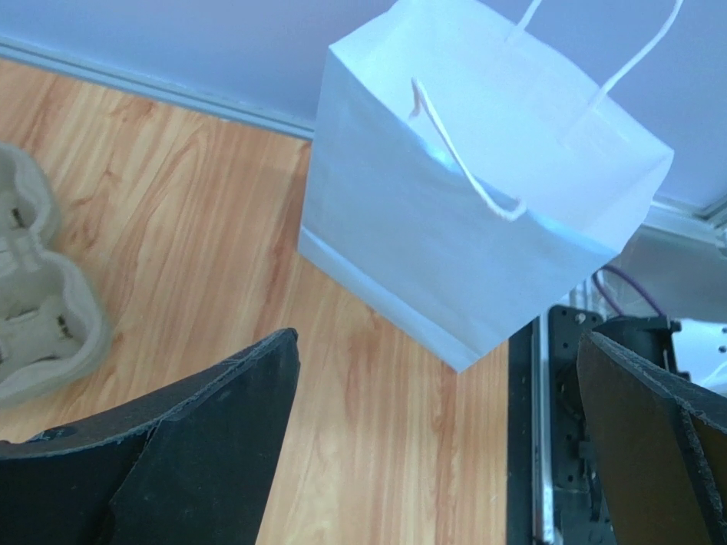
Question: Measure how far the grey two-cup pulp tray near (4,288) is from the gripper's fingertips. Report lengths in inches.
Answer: 15.4 in

